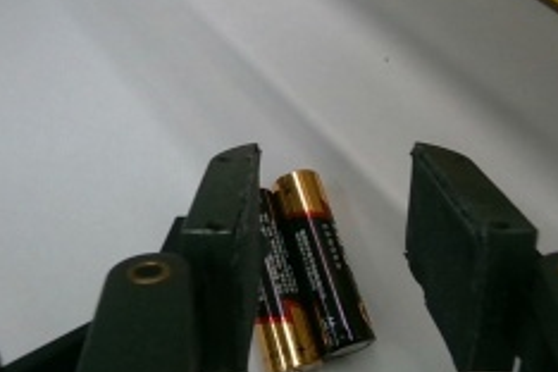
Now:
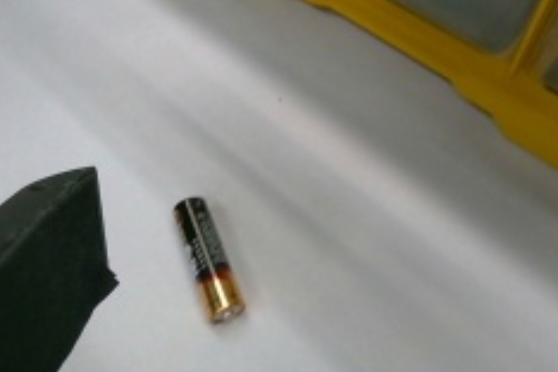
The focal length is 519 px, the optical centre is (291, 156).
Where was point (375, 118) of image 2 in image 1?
[520, 98]
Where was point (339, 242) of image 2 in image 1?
hidden
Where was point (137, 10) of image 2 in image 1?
out of view
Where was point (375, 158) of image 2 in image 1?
[520, 156]
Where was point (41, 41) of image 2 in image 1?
out of view
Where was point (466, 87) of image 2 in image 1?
out of view
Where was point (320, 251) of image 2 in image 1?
hidden
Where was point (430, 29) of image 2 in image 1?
out of view
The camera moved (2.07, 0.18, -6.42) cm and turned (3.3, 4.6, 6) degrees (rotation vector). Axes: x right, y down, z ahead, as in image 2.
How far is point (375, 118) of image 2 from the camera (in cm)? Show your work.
In image 1: (520, 98)
Lens distortion: small
Without the rotation = (520, 98) rotated by (-3.3, -4.6, -6) degrees = (465, 109)
Parallax in x = 465 − 375 = 90 px
Pixels from centre = 465 − 291 = 174 px
Depth = (focal length × move right − pixels from centre × move ahead) / parallax = (519 × 2.07 − 174 × (-6.42)) / 90 = (1074.33 − (-1117.08)) / 90 = 2191.41 / 90 = 24.3 cm
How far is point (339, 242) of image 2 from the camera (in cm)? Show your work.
In image 1: hidden, so can't triangulate
Estimated depth ≈ 20.8 cm
